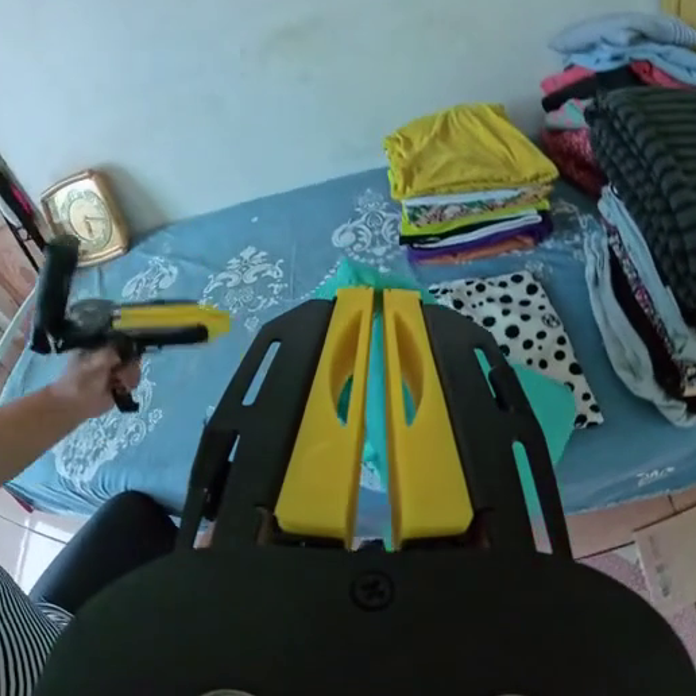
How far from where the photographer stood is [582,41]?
0.775m

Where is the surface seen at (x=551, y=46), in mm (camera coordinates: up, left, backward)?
(1055, -717, -948)

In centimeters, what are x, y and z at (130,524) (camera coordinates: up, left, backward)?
(-42.8, 51.9, -78.2)

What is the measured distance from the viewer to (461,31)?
966 millimetres

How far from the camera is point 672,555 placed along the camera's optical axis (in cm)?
87.8

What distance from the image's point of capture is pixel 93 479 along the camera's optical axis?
36.00 inches

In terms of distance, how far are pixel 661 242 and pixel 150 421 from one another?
121.0cm

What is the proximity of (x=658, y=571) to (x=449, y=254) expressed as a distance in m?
1.261

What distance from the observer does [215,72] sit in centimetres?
111.2

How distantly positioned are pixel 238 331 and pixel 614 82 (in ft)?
4.399

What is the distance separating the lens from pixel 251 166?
4.678 ft

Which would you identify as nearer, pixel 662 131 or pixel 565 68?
pixel 662 131

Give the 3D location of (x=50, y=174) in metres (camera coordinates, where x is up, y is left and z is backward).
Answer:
(0.788, 1.486, -1.413)

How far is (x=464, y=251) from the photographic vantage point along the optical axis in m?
0.960

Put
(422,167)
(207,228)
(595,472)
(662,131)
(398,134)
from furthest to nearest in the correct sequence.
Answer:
(207,228) → (398,134) → (422,167) → (595,472) → (662,131)

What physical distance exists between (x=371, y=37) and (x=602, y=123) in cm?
91.1

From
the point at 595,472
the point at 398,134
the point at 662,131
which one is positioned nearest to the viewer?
the point at 662,131

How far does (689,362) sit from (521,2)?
1253mm

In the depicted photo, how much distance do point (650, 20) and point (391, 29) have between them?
83.1 cm

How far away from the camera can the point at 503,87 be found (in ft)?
3.636

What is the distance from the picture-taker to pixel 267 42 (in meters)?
1.032

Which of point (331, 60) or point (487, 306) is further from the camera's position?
point (331, 60)
